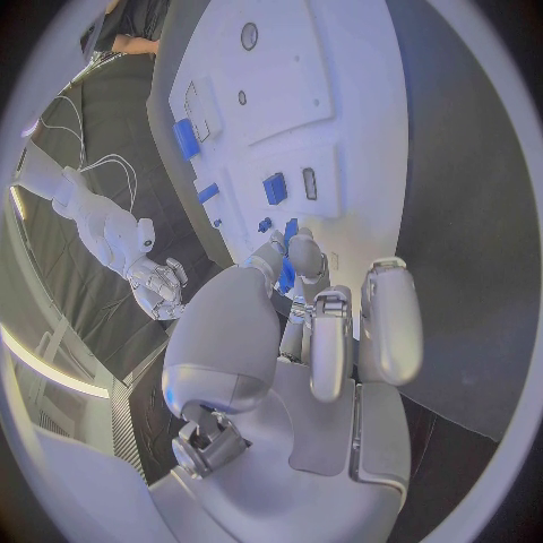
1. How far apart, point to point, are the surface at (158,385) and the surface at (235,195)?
116.9 centimetres
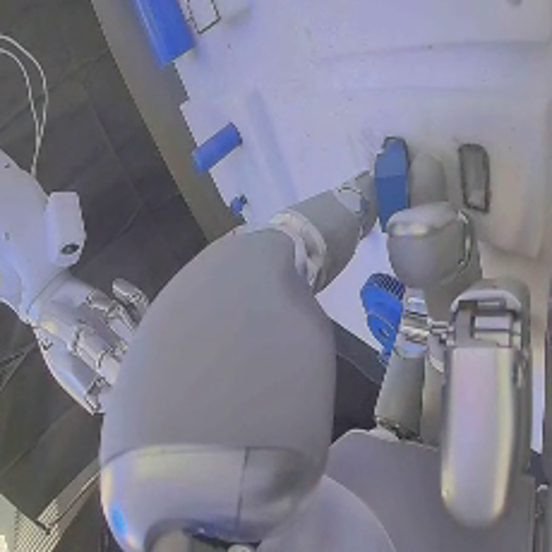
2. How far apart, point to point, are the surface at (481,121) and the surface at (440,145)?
2.0 centimetres
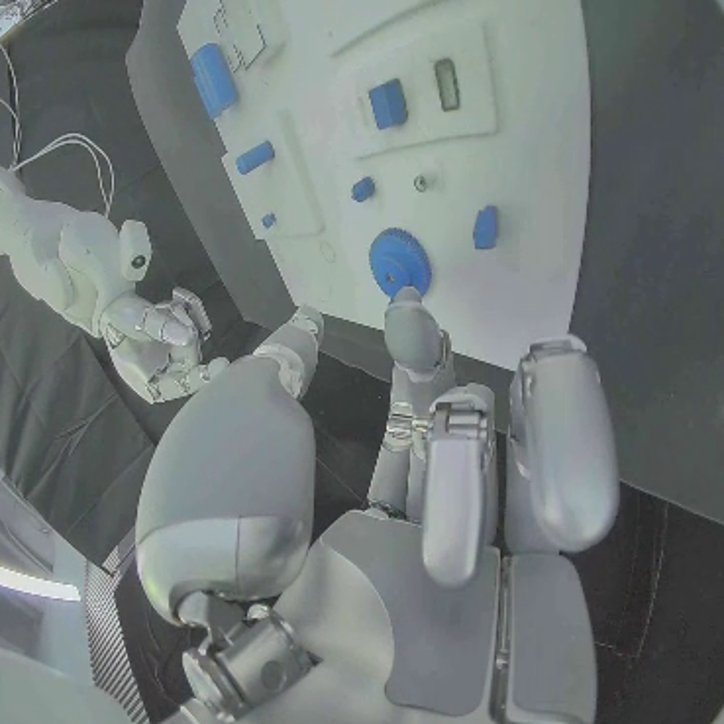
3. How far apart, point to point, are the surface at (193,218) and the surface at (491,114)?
65.4 centimetres
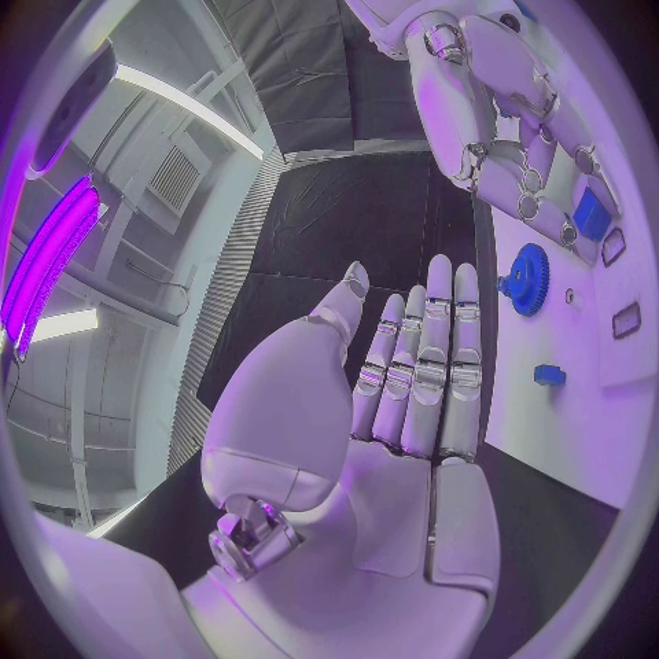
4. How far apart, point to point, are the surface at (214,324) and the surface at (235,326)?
25.8 centimetres
